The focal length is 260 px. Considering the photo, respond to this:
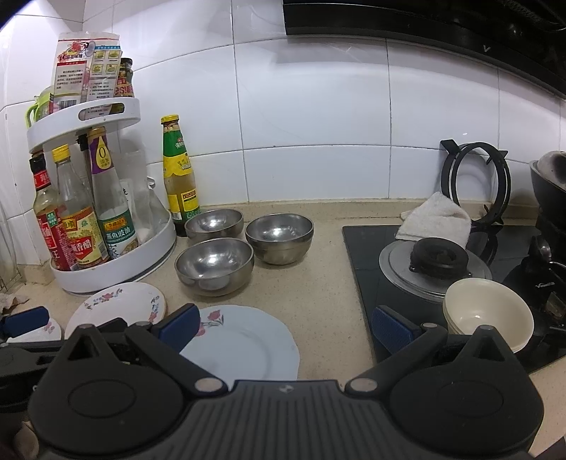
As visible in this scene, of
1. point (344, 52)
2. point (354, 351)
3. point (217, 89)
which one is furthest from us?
point (217, 89)

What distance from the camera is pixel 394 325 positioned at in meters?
0.102

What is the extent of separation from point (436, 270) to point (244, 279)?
0.270 meters

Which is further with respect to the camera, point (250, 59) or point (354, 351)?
point (250, 59)

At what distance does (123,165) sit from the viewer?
403mm

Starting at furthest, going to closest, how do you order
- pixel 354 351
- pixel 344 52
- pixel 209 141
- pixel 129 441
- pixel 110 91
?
pixel 209 141, pixel 344 52, pixel 110 91, pixel 354 351, pixel 129 441

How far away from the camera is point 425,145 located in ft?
1.626

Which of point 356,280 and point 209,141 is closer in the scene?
point 356,280

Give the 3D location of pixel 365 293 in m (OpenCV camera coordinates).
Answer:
(0.109, 0.064, 0.333)

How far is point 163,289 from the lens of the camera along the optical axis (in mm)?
383

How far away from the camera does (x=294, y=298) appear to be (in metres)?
0.350

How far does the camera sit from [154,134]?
0.525m

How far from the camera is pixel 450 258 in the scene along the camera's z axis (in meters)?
0.346

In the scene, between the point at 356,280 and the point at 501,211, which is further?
the point at 501,211

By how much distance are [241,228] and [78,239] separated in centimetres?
29.5

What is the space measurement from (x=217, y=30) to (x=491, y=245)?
0.732m

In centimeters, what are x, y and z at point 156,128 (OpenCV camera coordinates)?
(-30.1, -27.4, 52.0)

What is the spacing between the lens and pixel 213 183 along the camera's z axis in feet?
1.893

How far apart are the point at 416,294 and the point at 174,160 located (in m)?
0.492

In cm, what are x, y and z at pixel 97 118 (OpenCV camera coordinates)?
(-28.8, -19.5, 29.2)

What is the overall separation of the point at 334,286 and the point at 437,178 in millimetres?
396

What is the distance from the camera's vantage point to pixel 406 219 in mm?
476

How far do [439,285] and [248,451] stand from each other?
14.06 inches
